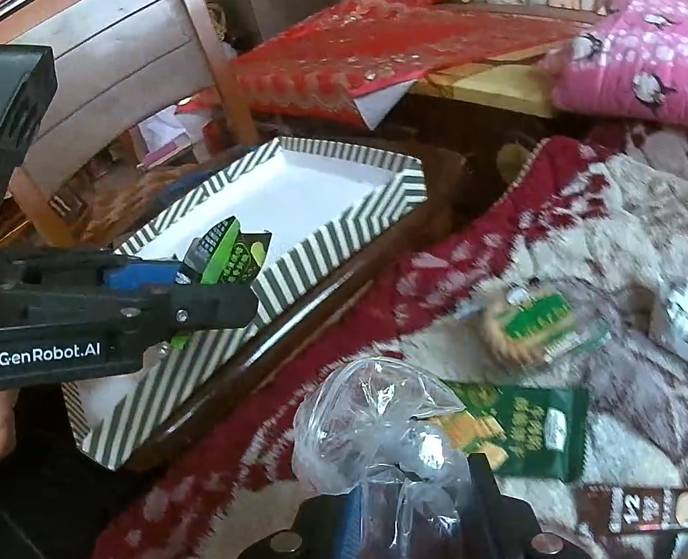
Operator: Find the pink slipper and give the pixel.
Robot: no pink slipper visible
Operator: Guess how far pixel <352, 283> is from the lens. Report lengths in cm.
Robot: 31.4 centimetres
Operator: How much distance separates the camera from the brown stick pack? Report lengths in cm.
Robot: 11.9 centimetres
